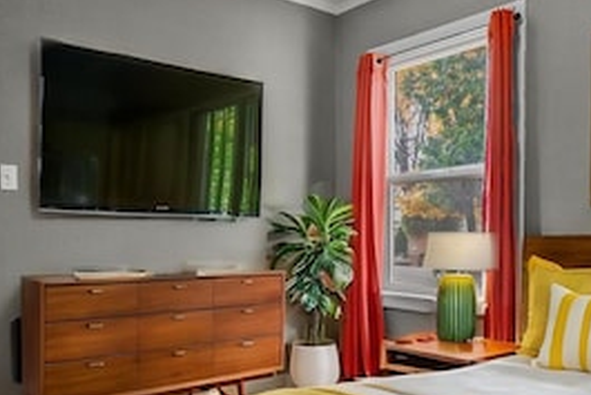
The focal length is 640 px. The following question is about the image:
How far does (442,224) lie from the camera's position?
3926mm

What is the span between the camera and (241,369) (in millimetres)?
3552

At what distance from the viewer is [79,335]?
9.75 feet

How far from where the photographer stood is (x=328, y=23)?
184 inches

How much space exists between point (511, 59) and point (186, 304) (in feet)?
7.06

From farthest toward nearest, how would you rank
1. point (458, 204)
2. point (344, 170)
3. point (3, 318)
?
1. point (344, 170)
2. point (458, 204)
3. point (3, 318)

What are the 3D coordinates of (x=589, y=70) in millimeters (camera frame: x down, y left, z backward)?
(-604, -1414, -3094)

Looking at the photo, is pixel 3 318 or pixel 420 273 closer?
pixel 3 318

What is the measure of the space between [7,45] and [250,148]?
152 centimetres

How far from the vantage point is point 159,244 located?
3.76 m

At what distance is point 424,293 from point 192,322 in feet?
4.97

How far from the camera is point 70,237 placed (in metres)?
3.44

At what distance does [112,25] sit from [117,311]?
1615mm

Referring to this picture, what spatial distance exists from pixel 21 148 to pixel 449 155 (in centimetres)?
242

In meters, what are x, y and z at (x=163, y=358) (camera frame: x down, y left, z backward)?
(0.83, 0.68, -3.24)

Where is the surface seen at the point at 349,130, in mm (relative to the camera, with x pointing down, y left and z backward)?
(-462, -376, -4524)

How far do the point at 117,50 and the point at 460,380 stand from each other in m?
2.58

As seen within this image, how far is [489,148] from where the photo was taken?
3.40 meters

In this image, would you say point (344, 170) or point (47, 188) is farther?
point (344, 170)

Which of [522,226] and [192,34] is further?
[192,34]

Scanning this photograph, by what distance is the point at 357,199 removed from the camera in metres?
4.25

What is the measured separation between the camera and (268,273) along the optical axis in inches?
145

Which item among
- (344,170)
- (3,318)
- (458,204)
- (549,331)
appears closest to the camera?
(549,331)
